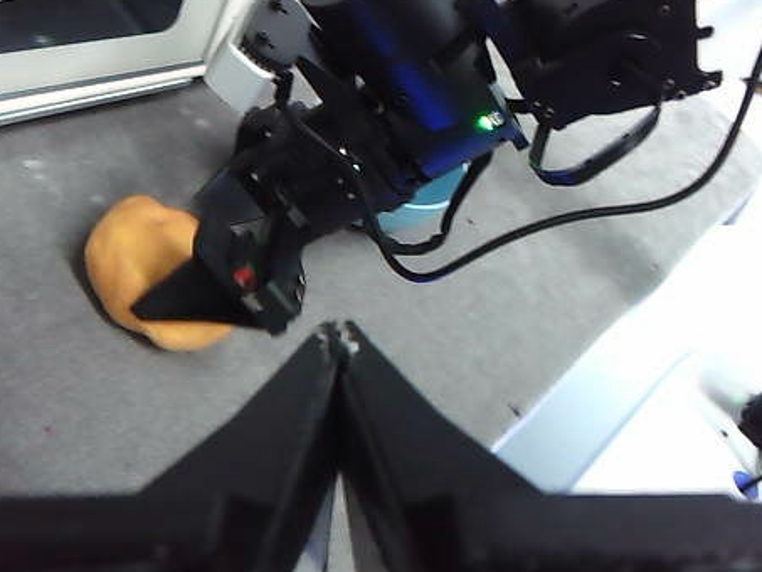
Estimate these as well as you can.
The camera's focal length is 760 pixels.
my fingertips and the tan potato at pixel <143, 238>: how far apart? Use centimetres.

29.0

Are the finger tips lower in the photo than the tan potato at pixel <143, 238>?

yes

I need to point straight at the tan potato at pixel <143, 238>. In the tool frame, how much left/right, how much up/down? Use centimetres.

left by 10.1, down by 8.9

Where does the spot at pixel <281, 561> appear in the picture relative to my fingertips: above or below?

below

